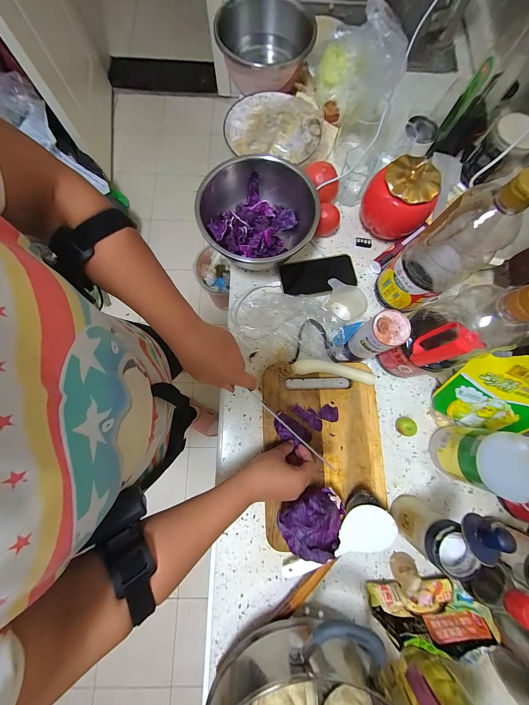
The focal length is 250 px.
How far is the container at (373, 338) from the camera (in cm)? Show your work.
Endpoints: (343, 350), (409, 321)
Actual span: about 12.1 cm
Span in pixels = sqrt((409 - 343)^2 + (350 - 321)^2) = 72 px
Depth = focal length * actual span / span in pixels = 250 * 12.1 / 72 = 42.0 cm
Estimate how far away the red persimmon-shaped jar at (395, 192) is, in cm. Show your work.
Endpoints: (400, 155), (400, 238)
Actual span: about 15.8 cm
Span in pixels = 238 - 155 = 83 px
Depth = focal length * actual span / span in pixels = 250 * 15.8 / 83 = 47.6 cm
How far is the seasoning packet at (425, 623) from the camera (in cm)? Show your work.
Endpoints: (378, 622), (491, 615)
Actual span: about 17.4 cm
Span in pixels = sqrt((491 - 378)^2 + (622 - 615)^2) = 113 px
Depth = focal length * actual span / span in pixels = 250 * 17.4 / 113 = 38.5 cm
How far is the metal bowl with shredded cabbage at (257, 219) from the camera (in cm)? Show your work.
Endpoints: (195, 213), (320, 213)
Actual span: about 23.8 cm
Span in pixels = 320 - 195 = 125 px
Depth = focal length * actual span / span in pixels = 250 * 23.8 / 125 = 47.6 cm
